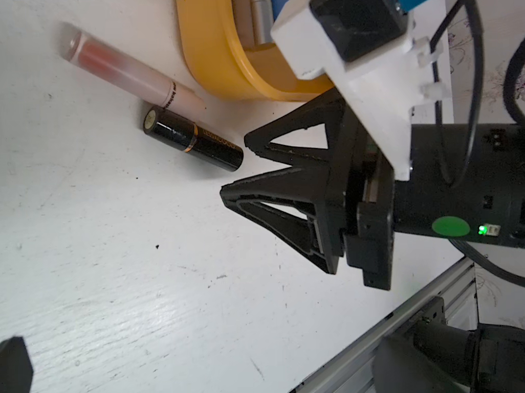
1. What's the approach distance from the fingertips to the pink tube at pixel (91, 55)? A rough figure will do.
14 cm
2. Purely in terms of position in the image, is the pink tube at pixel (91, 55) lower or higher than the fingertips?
Higher
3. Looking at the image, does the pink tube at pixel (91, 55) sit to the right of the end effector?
No
